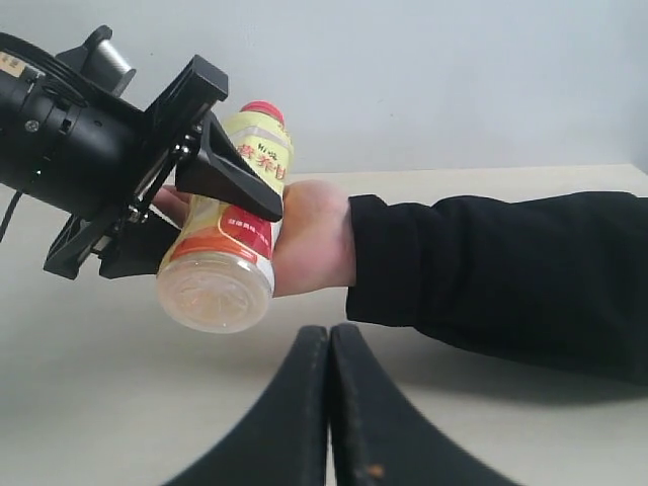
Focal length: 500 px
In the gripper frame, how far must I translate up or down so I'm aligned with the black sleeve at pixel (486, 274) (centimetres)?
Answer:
Shift 6.7 cm down.
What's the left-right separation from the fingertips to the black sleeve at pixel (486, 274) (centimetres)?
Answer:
Probably 10.4 cm to the right.
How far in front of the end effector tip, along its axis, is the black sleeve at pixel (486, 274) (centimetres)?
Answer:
Estimated 18.2 cm.
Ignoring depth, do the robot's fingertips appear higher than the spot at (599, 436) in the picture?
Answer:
Yes.
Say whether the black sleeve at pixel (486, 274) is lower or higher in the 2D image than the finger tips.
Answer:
The black sleeve at pixel (486, 274) is higher in the 2D image.
